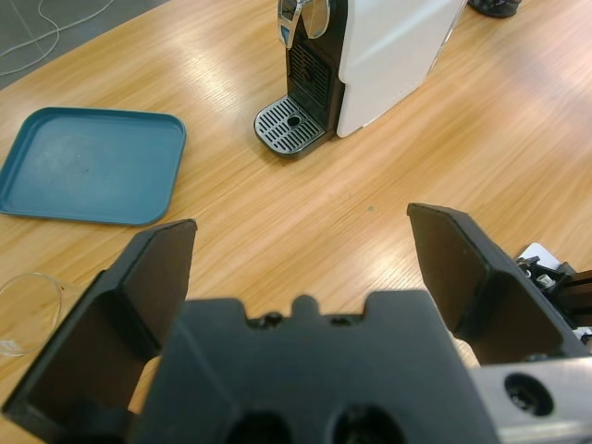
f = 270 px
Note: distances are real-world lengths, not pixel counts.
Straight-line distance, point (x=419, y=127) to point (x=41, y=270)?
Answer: 542 millimetres
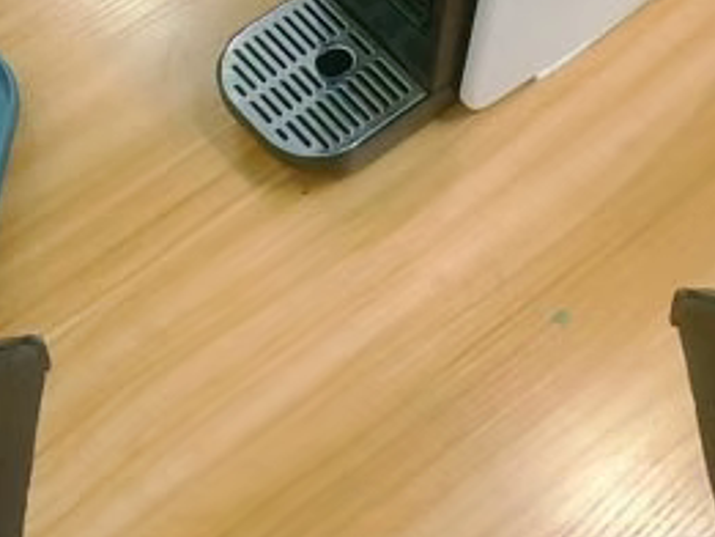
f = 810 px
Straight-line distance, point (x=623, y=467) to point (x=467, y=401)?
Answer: 72 millimetres
